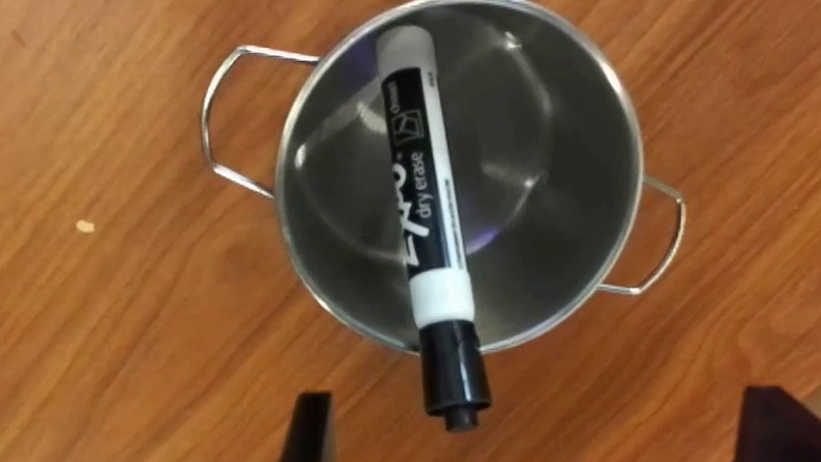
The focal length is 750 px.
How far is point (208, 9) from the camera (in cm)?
22.6
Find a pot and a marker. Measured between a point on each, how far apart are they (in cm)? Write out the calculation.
Pot: at (553, 165), depth ~ 24.4 cm
Marker: at (423, 175), depth ~ 19.5 cm
Gap in the image plane ~ 4.5 cm
Depth gap = 24.4 - 19.5 = 4.9 cm
Distance = sqrt(gap in the image plane**2 + depth gap**2) = sqrt(4.5**2 + 4.9**2) = 6.7 cm
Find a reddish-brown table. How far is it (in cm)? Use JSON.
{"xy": [10, 370], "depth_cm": 26.5}
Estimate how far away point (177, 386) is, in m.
0.277
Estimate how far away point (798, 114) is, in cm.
26.9
